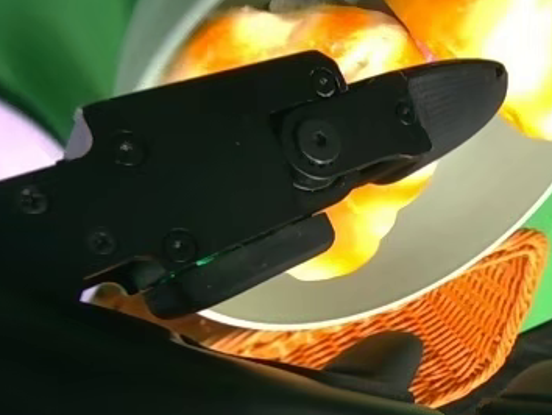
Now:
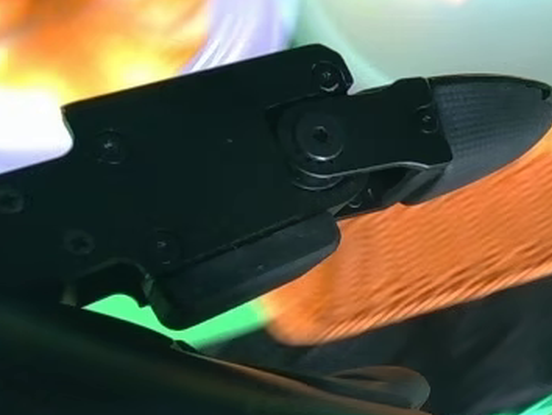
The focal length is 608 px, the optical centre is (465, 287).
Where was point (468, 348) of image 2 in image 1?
out of view
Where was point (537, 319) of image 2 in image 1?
out of view
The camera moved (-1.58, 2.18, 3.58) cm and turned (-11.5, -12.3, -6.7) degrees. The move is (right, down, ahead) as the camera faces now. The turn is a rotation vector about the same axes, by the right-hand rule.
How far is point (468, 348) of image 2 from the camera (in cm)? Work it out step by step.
In image 1: out of view, so can't triangulate
Depth by eye ≈ 94.0 cm
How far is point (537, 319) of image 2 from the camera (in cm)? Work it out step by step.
In image 1: out of view, so can't triangulate
Depth by eye ≈ 95.6 cm
